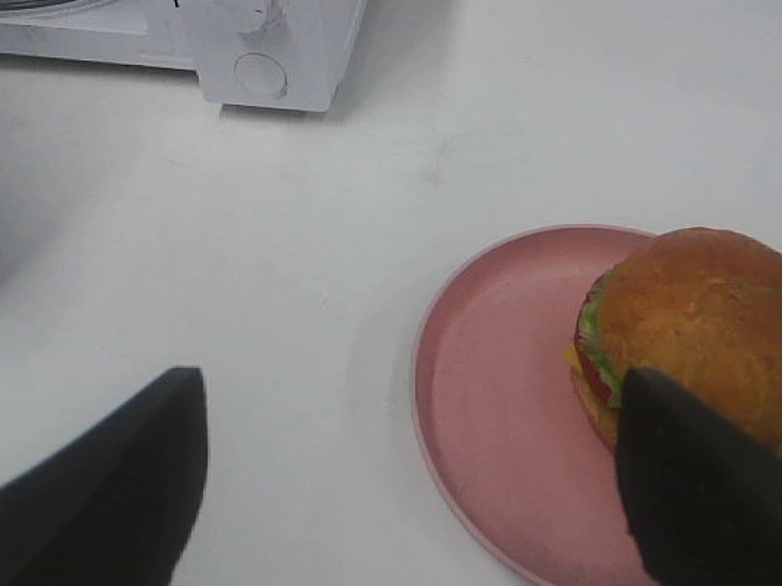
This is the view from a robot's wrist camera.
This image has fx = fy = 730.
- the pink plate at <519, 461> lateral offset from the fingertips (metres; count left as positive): -0.055
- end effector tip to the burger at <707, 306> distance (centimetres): 22.8
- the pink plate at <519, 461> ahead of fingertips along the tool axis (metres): 0.194
